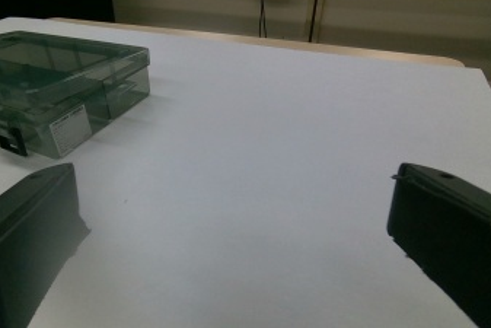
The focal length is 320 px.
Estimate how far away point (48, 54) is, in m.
0.369
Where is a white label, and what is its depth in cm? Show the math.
Position in the image: (69, 129)
Endpoints: (54, 141), (88, 120)
Apparent span = sqrt((88 - 54)^2 + (141 - 120)^2) = 40 px
Real span: about 3.3 cm
Distance from the camera = focal length * real span / apparent span = 320 * 3.3 / 40 = 26.4 cm
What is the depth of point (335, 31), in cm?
139.7
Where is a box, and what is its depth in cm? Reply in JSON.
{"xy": [63, 86], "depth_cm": 23.2}
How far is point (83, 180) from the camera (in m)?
0.225
